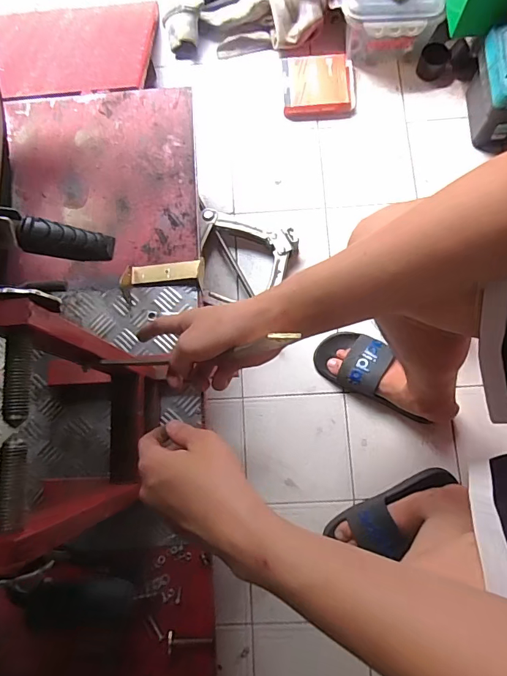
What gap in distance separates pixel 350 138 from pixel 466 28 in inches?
10.77

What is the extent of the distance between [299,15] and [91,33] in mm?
450

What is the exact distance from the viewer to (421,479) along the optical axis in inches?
29.91

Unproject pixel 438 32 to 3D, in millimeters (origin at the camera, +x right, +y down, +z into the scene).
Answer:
(400, -659, 911)

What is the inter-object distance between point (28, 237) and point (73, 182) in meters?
0.400

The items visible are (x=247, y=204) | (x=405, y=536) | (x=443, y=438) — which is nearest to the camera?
(x=405, y=536)

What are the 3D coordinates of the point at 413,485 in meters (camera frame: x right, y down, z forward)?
(0.285, 0.263, 0.755)

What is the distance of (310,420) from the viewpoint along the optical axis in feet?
2.641

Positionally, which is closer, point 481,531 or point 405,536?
point 481,531

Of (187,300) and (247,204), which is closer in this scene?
(187,300)

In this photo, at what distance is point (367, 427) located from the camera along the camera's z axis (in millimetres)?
798

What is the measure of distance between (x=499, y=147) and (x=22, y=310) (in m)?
0.977

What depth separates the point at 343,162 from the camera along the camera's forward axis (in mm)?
935

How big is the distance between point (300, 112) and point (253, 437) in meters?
0.700

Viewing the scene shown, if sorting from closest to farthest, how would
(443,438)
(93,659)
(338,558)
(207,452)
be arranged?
(338,558) < (207,452) < (93,659) < (443,438)

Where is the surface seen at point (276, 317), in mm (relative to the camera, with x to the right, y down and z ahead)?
(18, -16, 336)

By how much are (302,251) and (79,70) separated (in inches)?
21.88

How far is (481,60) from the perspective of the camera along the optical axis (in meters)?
0.799

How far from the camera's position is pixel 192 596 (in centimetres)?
59.8

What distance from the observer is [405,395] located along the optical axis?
71.7 cm

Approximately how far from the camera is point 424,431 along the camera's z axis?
0.792m

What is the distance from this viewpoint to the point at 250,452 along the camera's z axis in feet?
2.588
